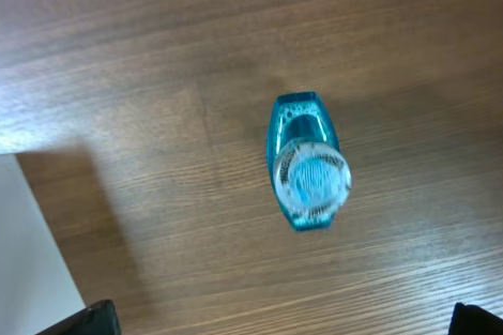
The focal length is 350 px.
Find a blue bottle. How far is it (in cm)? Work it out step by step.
Pixel: (309, 171)
Edge pixels: (269, 173), (338, 150)
Apparent size = sqrt((338 - 269)**2 + (173 - 150)**2) = 73 px
Physical size ~ 3.0 cm
Distance = focal length * physical size / apparent size = 350 * 3.0 / 73 = 14.4 cm
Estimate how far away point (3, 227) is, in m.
0.27
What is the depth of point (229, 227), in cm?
32.5
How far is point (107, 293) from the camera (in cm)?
33.6
